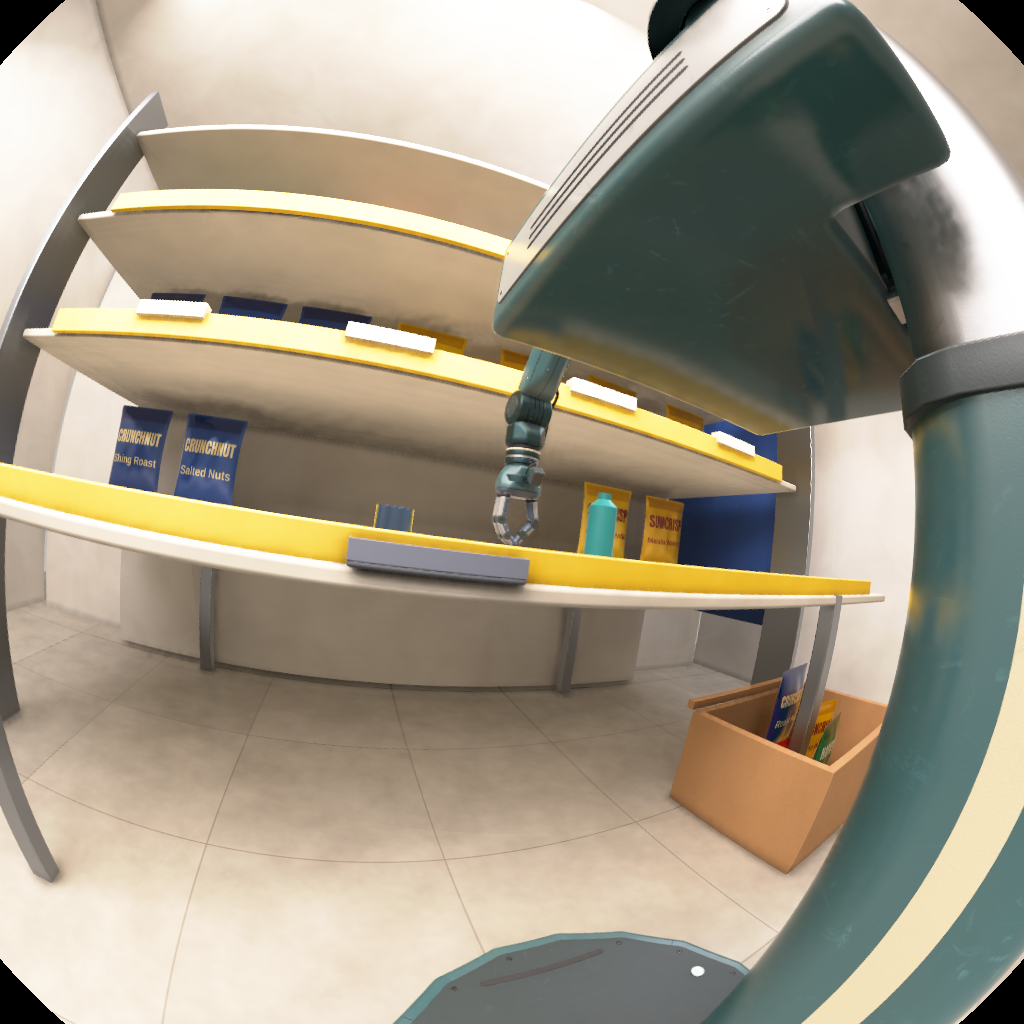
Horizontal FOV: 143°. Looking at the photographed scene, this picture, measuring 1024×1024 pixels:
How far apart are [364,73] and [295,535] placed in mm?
2269

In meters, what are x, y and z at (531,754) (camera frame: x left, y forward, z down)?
(-0.076, 1.411, 0.949)

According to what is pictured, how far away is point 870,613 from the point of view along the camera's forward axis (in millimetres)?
1692

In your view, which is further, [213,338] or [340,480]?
[340,480]

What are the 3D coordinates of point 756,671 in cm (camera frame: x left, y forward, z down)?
(-113.9, 157.4, 74.3)

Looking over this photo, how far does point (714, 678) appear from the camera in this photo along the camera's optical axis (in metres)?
2.551

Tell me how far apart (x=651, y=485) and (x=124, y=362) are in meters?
2.273

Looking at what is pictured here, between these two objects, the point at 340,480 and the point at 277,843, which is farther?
the point at 340,480

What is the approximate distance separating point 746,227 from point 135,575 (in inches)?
94.13

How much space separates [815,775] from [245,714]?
1892 mm

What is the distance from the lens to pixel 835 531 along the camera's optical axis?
6.624 ft

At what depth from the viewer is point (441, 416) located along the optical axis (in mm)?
1268

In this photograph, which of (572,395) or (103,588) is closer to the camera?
(572,395)

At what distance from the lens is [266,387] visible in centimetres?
107.6

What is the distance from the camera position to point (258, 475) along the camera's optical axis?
168.2 centimetres

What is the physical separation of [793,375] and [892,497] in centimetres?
248.6

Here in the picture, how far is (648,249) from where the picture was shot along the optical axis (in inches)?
5.60

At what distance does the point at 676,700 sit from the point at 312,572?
2314 mm

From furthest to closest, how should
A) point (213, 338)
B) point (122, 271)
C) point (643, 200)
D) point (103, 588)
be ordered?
point (103, 588)
point (122, 271)
point (213, 338)
point (643, 200)

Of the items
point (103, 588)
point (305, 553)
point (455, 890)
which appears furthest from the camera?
point (103, 588)

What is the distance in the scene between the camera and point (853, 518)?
1.903 meters

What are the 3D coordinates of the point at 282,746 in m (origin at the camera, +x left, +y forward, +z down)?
(0.798, 1.106, 0.815)

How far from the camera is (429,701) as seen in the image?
180.6 cm
